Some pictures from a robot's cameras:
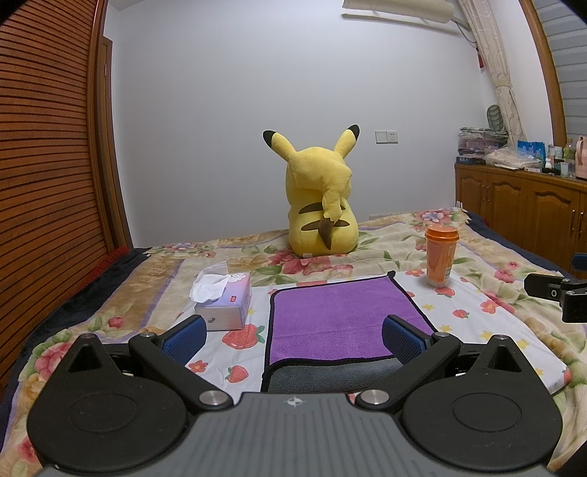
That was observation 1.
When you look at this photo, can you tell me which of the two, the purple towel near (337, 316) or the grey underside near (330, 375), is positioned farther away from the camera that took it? purple towel
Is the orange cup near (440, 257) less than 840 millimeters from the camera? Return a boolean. true
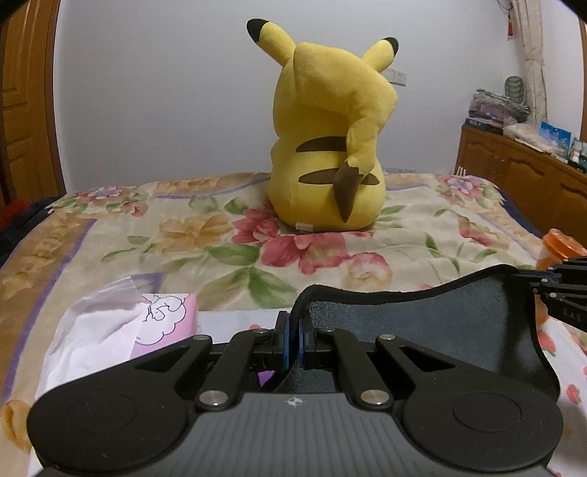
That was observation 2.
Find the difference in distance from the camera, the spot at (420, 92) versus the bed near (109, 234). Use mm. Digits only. 877
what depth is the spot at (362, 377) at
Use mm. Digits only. 68
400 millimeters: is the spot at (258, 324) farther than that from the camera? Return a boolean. false
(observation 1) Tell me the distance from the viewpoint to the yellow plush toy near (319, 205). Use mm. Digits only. 857
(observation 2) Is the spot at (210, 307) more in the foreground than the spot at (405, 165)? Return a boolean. true
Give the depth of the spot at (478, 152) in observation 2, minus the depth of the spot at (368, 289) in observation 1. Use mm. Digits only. 770
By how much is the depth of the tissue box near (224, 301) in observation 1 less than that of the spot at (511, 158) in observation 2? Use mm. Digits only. 614
